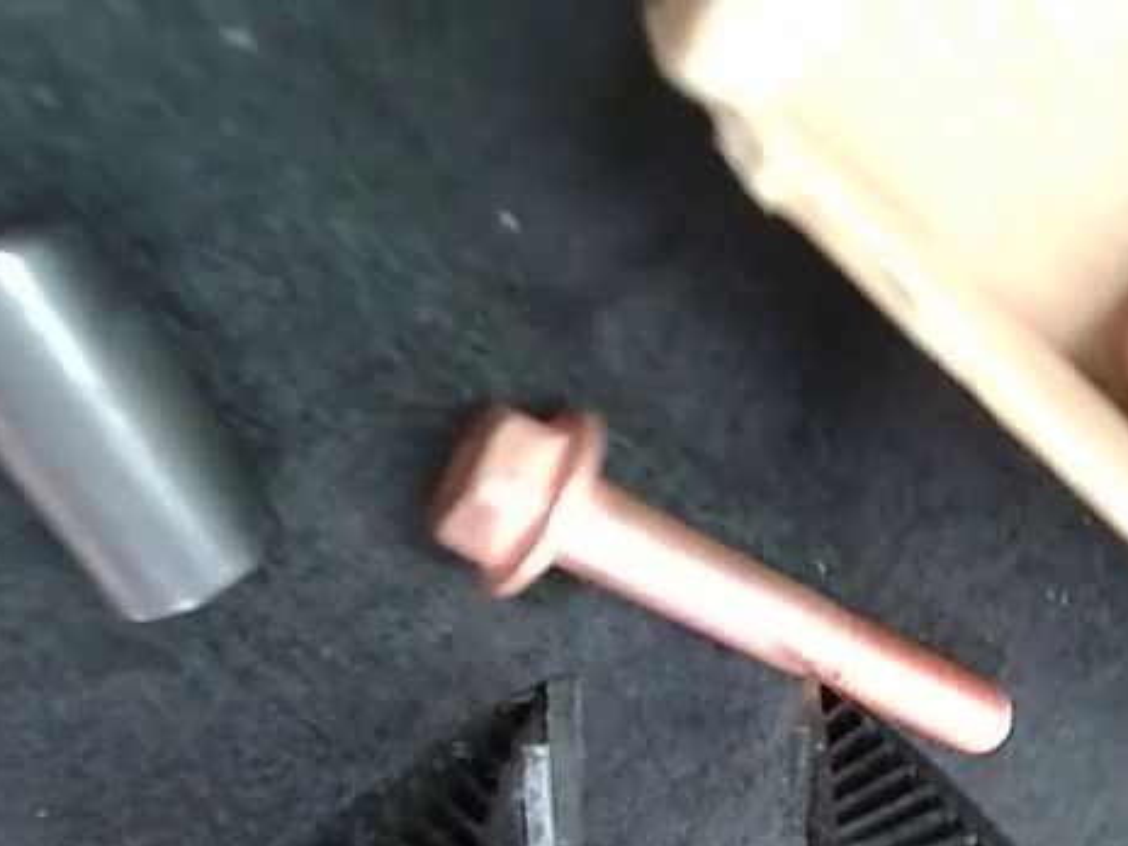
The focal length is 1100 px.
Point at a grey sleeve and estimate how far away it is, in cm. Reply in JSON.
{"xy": [91, 414], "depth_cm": 10.2}
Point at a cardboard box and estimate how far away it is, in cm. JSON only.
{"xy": [1002, 271], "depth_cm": 11.7}
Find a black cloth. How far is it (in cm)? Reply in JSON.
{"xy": [202, 805], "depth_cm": 13.9}
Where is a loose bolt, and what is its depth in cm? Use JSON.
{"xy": [711, 572], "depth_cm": 12.3}
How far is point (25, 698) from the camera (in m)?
0.131
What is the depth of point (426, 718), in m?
0.134
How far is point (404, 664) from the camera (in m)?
0.131
